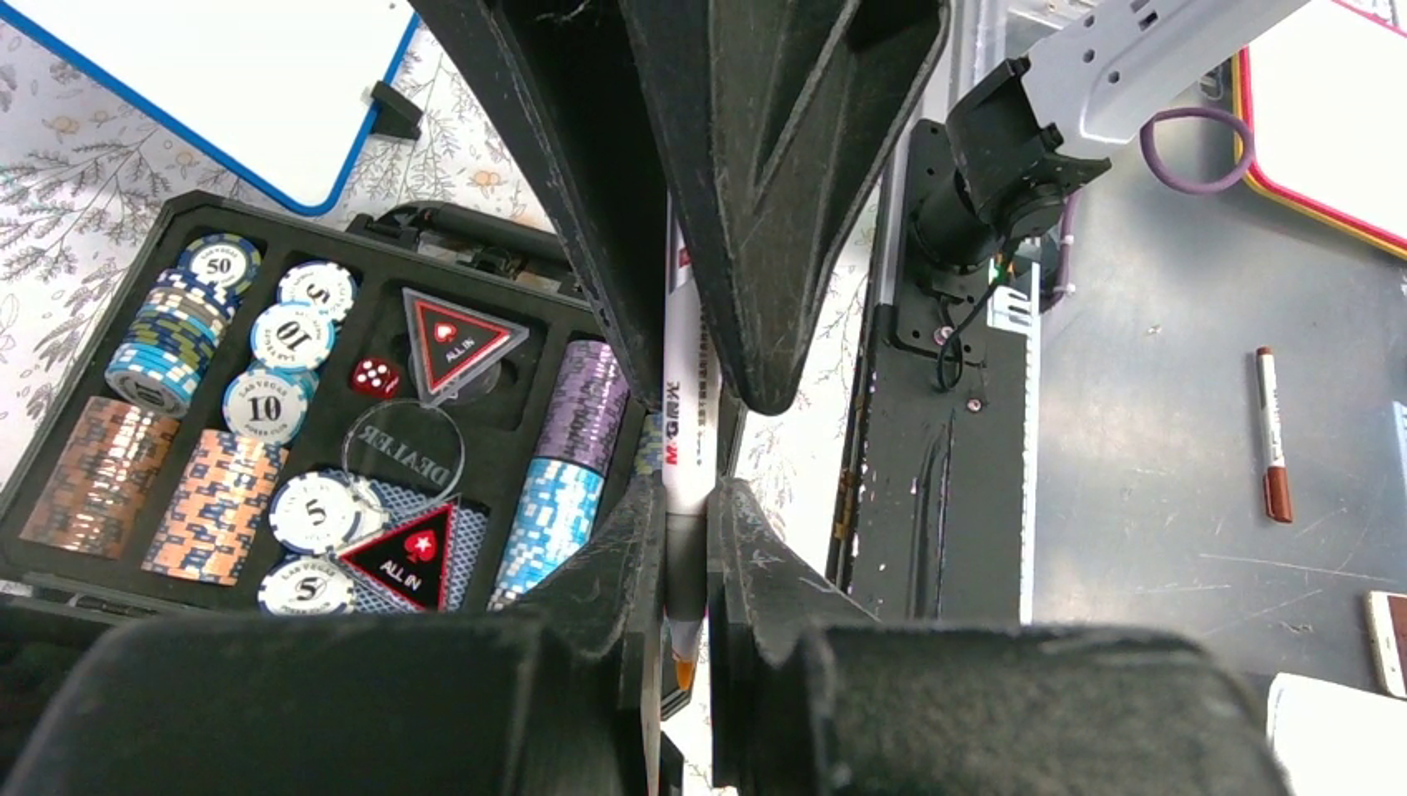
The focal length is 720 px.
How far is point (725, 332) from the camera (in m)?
0.12
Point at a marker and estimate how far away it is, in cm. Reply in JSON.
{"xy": [1276, 476], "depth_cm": 53.7}
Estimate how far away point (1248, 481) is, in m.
0.54
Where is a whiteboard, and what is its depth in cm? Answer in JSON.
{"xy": [251, 73], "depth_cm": 38.0}
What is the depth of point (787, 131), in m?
0.11
